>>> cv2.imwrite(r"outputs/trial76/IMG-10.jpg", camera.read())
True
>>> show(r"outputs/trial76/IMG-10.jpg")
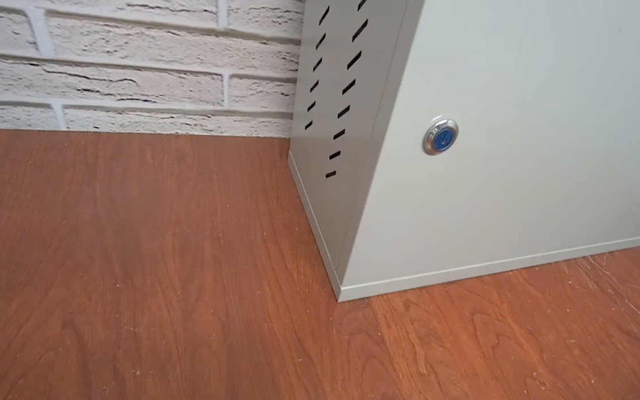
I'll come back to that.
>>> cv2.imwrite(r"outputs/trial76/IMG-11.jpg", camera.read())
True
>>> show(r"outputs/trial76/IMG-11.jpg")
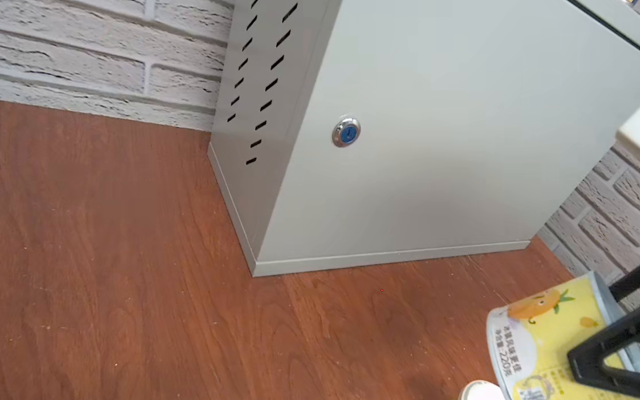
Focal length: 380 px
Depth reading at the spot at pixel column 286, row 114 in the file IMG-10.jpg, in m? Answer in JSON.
{"value_m": 0.566}
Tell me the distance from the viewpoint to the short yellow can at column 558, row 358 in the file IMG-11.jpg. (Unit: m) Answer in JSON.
{"value_m": 0.174}
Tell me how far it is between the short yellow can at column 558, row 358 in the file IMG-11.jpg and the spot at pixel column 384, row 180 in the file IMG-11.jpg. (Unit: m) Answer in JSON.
{"value_m": 0.254}
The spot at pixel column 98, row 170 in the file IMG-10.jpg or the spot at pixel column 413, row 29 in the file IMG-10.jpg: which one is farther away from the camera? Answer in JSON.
{"value": "spot at pixel column 98, row 170 in the file IMG-10.jpg"}
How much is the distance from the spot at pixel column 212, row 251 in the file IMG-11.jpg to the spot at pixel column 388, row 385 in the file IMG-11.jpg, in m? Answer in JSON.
{"value_m": 0.226}
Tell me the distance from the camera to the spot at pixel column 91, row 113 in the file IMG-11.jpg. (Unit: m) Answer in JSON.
{"value_m": 0.530}
